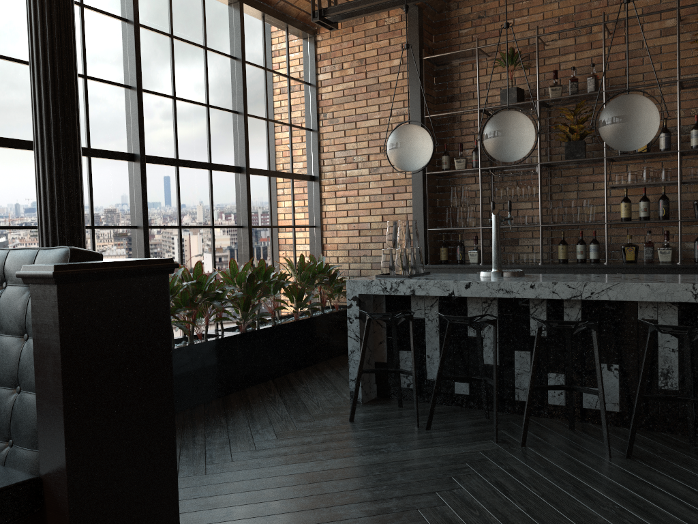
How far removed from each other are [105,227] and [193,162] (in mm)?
1064

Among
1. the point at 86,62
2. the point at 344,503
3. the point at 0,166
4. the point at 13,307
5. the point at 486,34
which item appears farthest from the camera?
the point at 486,34

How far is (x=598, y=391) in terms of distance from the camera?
10.9 ft

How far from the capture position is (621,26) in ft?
17.9

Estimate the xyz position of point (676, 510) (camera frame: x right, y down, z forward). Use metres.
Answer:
(1.40, 1.06, 2.58)

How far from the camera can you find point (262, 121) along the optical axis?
601 cm

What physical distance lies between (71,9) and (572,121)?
166 inches

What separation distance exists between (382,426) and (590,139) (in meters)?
3.49

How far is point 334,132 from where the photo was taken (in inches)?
261

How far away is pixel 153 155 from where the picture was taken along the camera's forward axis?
190 inches

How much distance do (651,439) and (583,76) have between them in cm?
356

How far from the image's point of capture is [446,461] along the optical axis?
10.5 feet

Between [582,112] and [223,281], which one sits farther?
[582,112]

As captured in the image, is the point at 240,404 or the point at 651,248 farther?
the point at 651,248

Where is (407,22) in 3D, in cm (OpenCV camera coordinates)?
(59, -241, 610)

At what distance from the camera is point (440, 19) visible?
6348 millimetres

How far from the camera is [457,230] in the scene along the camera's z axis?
637cm

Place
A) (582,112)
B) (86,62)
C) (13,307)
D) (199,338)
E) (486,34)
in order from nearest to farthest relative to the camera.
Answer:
1. (13,307)
2. (86,62)
3. (199,338)
4. (582,112)
5. (486,34)

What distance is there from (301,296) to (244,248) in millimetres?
714

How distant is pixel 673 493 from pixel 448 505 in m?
1.03

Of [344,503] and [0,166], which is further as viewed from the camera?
[0,166]

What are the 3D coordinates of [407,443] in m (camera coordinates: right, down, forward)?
(0.34, 1.05, 3.50)

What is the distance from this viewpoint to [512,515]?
258 cm
